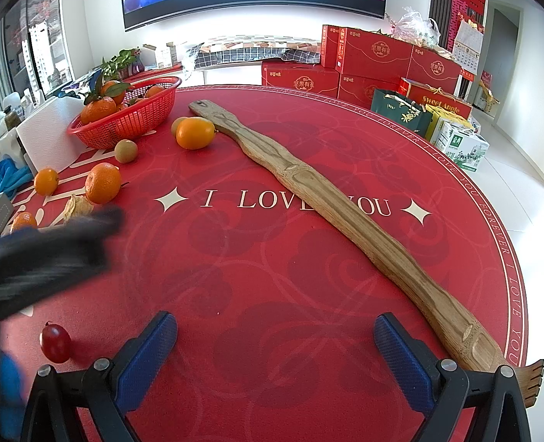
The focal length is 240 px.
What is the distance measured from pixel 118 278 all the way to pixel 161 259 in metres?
0.033

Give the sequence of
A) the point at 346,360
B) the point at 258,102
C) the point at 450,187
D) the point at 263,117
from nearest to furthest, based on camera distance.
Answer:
the point at 346,360
the point at 450,187
the point at 263,117
the point at 258,102

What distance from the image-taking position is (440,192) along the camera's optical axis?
0.183 m

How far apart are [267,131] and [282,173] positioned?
9.2 cm

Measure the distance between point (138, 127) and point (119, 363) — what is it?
10.19 inches

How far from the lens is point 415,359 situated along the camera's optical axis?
6.4 centimetres

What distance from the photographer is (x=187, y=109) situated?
0.307m

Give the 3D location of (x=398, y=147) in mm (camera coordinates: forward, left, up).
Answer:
(234, -141, 87)

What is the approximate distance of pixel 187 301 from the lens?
11.7 centimetres

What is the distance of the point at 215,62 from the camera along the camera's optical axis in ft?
3.952

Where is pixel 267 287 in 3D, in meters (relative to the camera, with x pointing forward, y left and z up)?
(0.123, 0.002, -0.035)

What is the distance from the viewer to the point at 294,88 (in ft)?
3.843

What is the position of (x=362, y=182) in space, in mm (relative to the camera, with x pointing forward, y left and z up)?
(186, -75, 33)

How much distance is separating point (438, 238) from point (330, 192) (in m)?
0.090

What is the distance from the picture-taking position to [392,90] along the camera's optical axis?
110.2 centimetres

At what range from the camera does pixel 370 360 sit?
0.095 metres

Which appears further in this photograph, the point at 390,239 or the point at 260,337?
the point at 390,239

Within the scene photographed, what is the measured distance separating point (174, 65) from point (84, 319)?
5.988 feet

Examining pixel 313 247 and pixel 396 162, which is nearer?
pixel 313 247

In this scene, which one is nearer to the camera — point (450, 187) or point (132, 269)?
point (132, 269)

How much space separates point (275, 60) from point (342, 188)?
4.695ft

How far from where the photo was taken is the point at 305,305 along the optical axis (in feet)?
0.381

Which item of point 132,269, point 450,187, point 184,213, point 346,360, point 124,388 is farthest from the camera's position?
point 450,187
